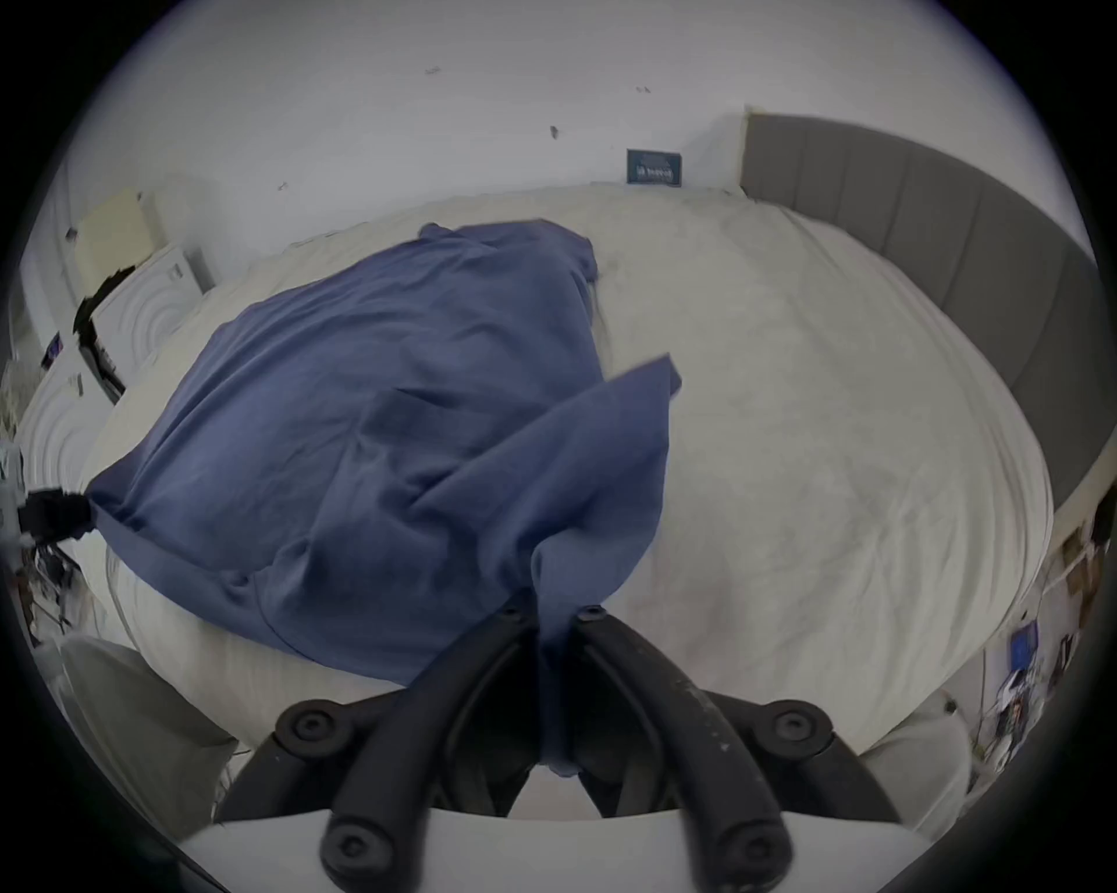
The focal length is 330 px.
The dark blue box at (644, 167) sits 769 millimetres from the camera.
